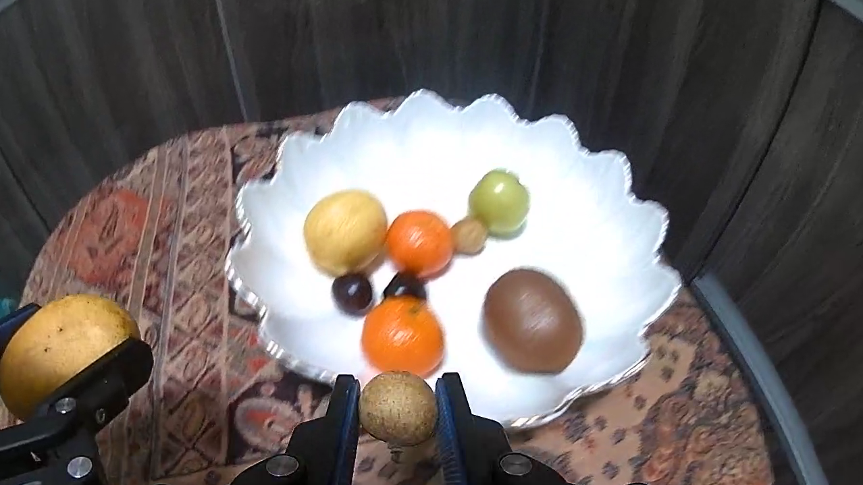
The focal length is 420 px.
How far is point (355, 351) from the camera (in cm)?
24.7
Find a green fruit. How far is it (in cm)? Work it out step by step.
Position in the image: (500, 197)
Edges: (479, 182), (523, 223)
Apparent span = sqrt((523 - 479)**2 + (223 - 182)**2) = 60 px
Real span ~ 4.3 cm
Distance = focal length * real span / apparent span = 420 * 4.3 / 60 = 30.1 cm
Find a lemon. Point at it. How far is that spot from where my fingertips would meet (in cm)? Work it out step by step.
Where the fingertips would meet: at (400, 391), depth ~ 12.9 cm
Lemon: at (347, 222), depth ~ 26.0 cm
Ahead = object depth - fingertip depth = 26.0 - 12.9 = 13.1 cm
Right of the fingertips ~ -3.2 cm
Down from the fingertips ~ -7.0 cm
Distance = sqrt(ahead**2 + right**2 + down**2) = sqrt(13.1**2 + (-3.2)**2 + (-7.0)**2) = 15.2 cm
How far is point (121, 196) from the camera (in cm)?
37.4
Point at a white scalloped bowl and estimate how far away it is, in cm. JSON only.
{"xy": [594, 237], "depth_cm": 28.1}
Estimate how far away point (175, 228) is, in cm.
34.0
